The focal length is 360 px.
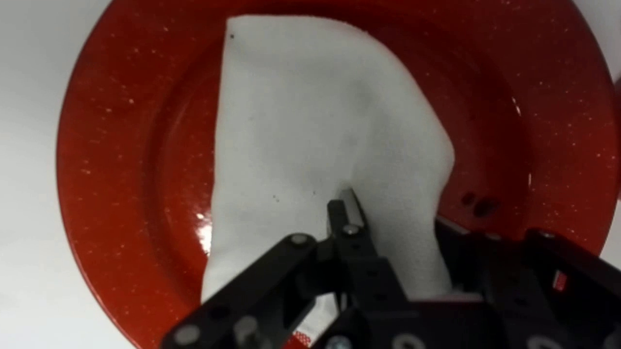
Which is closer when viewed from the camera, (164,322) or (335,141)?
(335,141)

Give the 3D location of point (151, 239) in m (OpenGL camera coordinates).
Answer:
(-0.084, -0.034, -0.188)

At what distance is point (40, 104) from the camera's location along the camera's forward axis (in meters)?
0.189

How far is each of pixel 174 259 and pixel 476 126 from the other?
17.4cm

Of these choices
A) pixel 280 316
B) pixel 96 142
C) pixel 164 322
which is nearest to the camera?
pixel 280 316

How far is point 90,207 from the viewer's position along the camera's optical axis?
174mm

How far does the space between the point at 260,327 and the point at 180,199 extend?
4.50 inches

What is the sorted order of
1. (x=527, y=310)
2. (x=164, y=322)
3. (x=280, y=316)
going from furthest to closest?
(x=164, y=322)
(x=280, y=316)
(x=527, y=310)

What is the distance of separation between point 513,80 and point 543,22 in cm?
2.5

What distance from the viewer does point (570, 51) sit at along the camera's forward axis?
0.484ft

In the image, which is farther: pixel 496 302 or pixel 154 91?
pixel 154 91

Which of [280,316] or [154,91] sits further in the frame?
[154,91]

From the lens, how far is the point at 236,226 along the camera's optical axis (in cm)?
17.6

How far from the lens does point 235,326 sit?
0.084 meters

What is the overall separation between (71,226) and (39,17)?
0.342 ft

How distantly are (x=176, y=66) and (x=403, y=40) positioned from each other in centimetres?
10.3

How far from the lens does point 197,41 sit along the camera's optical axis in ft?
0.512

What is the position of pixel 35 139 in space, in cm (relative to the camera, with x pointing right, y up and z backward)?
(-15.1, 1.9, -19.5)

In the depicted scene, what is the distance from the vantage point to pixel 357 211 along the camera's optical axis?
14.1cm

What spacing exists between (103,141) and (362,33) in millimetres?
126

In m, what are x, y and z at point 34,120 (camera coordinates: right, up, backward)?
(-0.148, 0.029, -0.191)

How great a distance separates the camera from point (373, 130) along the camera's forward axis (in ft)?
0.495

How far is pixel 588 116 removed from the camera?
0.509 ft
